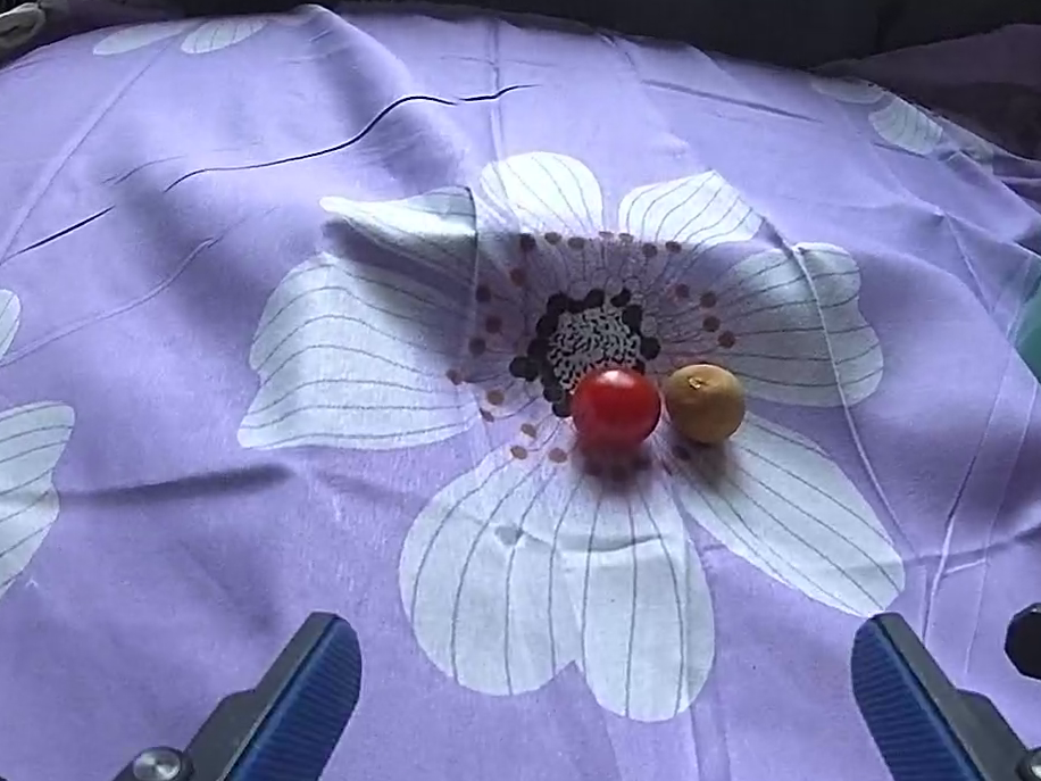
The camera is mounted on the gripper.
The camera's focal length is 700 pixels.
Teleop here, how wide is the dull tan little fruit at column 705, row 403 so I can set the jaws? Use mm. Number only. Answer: 26
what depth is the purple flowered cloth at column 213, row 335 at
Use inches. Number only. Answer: 7.9
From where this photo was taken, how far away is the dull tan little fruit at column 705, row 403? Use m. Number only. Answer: 0.226
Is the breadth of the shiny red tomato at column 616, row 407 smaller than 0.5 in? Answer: Nope
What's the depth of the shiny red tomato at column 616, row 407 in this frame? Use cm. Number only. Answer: 21.7
